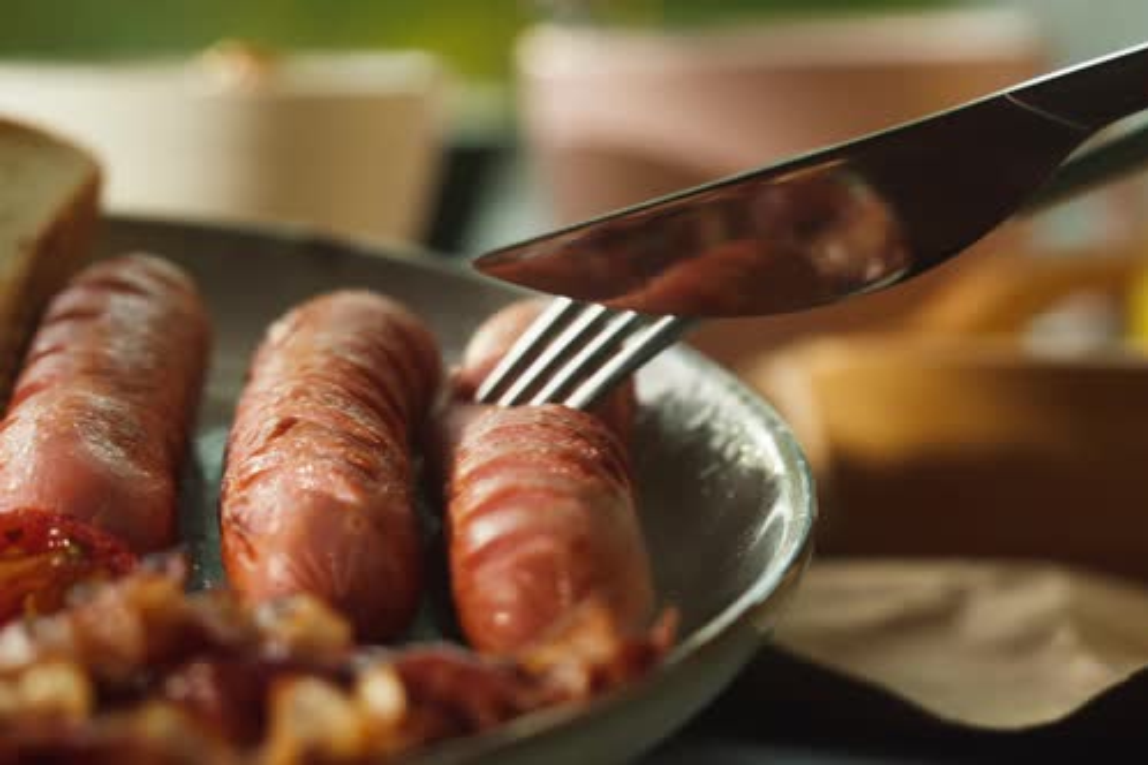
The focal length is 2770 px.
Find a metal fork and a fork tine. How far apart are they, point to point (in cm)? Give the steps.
Metal fork: at (577, 353), depth: about 44.0 cm
Fork tine: at (628, 360), depth: about 44.0 cm
Offset across the image: about 0.8 cm
Depth offset = 44.0 - 44.0 = 0.0 cm
Straight-line distance = sqrt(offset across the image^2 + depth offset^2) = sqrt(0.8^2 + 0.0^2) = 0.8 cm
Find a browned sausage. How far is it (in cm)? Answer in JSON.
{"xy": [538, 508], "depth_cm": 37.1}
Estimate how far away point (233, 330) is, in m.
0.530
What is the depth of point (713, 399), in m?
0.451
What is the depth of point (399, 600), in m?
0.378
